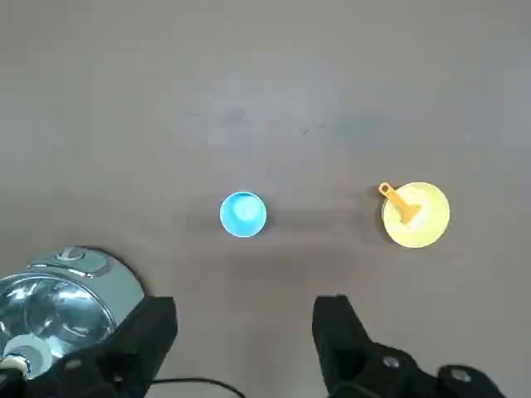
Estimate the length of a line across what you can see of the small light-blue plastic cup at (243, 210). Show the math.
Actual size ≈ 8.4 cm
Opposite edges: (243, 191), (243, 237)
Size in the image = 237 - 191 = 46 px
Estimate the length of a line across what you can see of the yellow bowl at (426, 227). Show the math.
Actual size ≈ 11.9 cm
Opposite edges: (392, 239), (440, 190)
Size in the image = √((440 - 392)² + (239 - 190)²) = 69 px
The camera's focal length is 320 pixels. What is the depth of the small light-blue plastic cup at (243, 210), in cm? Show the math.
Distance = focal length · actual size / size in the image = 320 · 8.4 / 46 = 58.4 cm
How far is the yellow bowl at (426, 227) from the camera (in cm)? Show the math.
Distance = focal length · actual size / size in the image = 320 · 11.9 / 69 = 55.2 cm
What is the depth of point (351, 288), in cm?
63.5
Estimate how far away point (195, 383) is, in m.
0.67
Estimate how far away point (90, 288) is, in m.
0.51
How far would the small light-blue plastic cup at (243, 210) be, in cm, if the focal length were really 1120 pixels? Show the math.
Distance = focal length · actual size / size in the image = 1120 · 8.4 / 46 = 204.5 cm
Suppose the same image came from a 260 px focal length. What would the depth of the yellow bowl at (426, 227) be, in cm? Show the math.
Distance = focal length · actual size / size in the image = 260 · 11.9 / 69 = 44.8 cm
